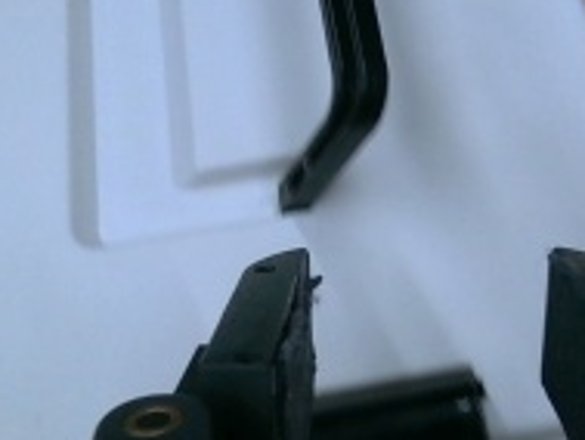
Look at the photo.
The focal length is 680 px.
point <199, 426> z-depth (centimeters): 6.7
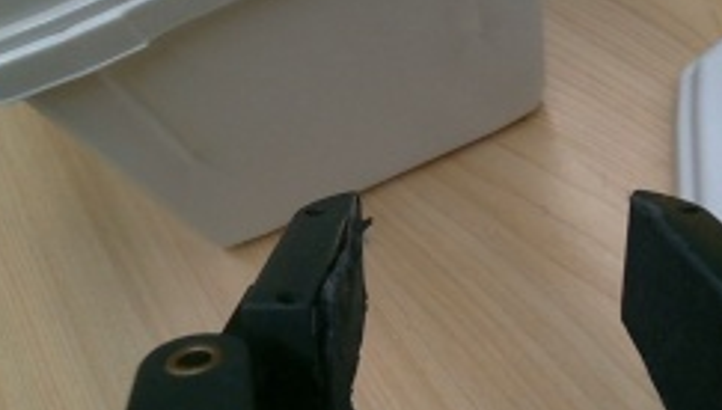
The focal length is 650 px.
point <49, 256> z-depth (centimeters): 30.5
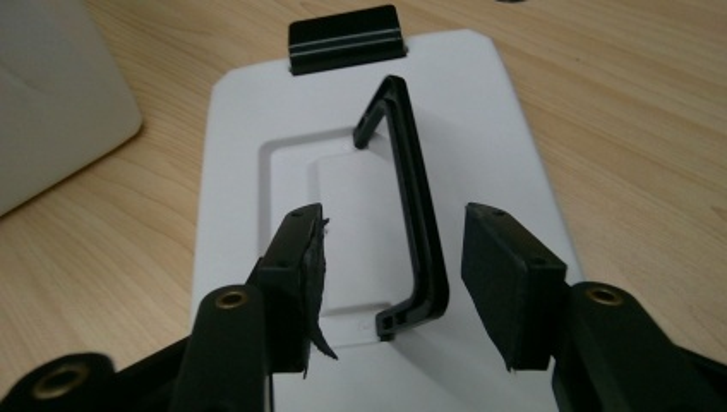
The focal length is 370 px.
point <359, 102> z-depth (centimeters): 21.0
